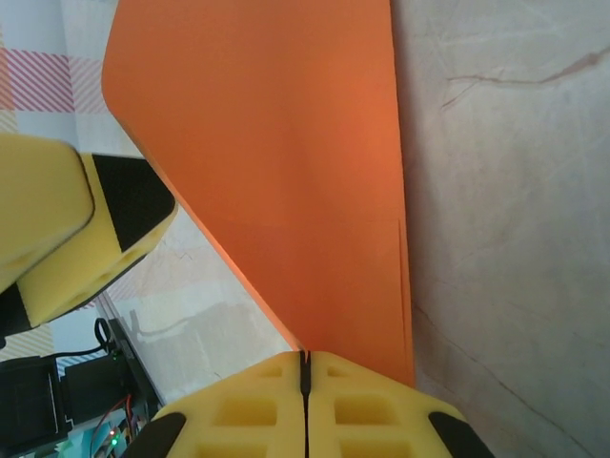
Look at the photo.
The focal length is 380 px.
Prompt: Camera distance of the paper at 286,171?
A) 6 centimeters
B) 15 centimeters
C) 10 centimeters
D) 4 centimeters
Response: C) 10 centimeters

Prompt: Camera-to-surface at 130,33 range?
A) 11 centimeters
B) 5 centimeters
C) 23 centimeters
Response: A) 11 centimeters

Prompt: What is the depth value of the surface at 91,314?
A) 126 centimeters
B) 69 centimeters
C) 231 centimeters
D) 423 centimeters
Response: B) 69 centimeters

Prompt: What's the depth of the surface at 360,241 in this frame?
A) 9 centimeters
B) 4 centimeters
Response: A) 9 centimeters

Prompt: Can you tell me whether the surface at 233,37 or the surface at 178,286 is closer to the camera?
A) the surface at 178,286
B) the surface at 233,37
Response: B) the surface at 233,37

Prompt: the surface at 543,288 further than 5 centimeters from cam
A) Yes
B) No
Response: A) Yes

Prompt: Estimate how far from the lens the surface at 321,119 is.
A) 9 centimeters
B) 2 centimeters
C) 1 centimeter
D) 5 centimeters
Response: A) 9 centimeters

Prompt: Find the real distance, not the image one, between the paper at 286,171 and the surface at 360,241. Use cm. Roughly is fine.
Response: 3 centimeters

